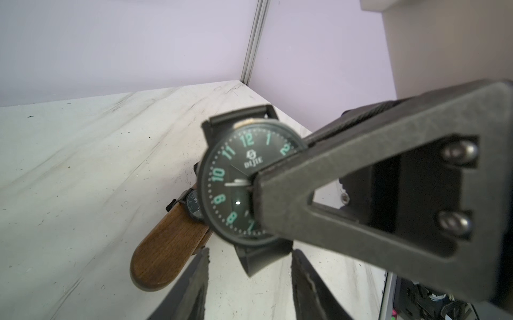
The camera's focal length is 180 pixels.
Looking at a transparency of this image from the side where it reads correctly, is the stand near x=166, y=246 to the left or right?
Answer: left
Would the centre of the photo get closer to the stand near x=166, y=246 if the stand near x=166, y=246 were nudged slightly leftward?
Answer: no
